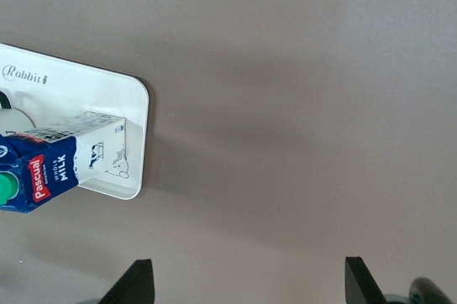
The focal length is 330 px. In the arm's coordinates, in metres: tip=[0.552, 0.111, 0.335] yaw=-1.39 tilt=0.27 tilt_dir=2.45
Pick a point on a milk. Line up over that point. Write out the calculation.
Milk: at (58, 169)
Going straight down, the gripper lands at: (309, 121)
Offset right in the picture: about -0.308 m
Offset up in the picture: about -0.041 m
Picture right, in the arm's axes = (cos(yaw), sin(yaw)) = (cos(-1.39), sin(-1.39)) = (0.180, -0.984)
Picture up, in the arm's axes = (-sin(yaw), cos(yaw)) = (0.984, 0.180)
Move = offset right * picture right + offset up * picture up = -0.308 * (0.180, -0.984) + (-0.041) * (0.984, 0.180) = (-0.096, 0.296) m
Target = tip + move = (0.552, 0.111) + (-0.096, 0.296) = (0.456, 0.407) m
Distance to move = sqrt((-0.096)^2 + 0.296^2) = 0.311 m
Lined up to begin with (within 0.02 m)? 0.311 >= 0.02, so no
